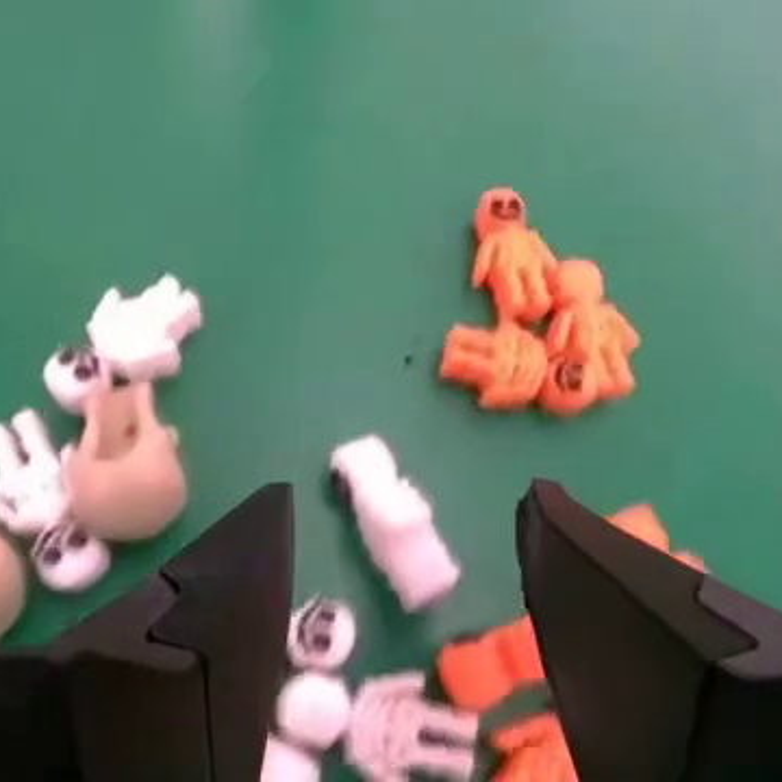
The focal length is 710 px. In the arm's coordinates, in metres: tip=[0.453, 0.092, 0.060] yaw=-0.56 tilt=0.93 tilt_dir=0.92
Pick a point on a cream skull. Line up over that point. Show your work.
Cream skull: at (124, 483)
Where the gripper would land: (370, 597)
Offset right in the picture ≈ -0.048 m
Offset up in the picture ≈ 0.010 m
Picture right, in the arm's axes = (cos(yaw), sin(yaw)) = (cos(-0.56), sin(-0.56)) = (0.847, -0.531)
Picture up, in the arm's axes = (-sin(yaw), cos(yaw)) = (0.531, 0.847)
Move = offset right * picture right + offset up * picture up = -0.048 * (0.847, -0.531) + 0.010 * (0.531, 0.847) = (-0.035, 0.034) m
Target = tip + move = (0.453, 0.092) + (-0.035, 0.034) = (0.418, 0.126) m
Distance to move = sqrt((-0.035)^2 + 0.034^2) = 0.049 m
Lined up already (within 0.02 m)? 0.049 >= 0.02, so no
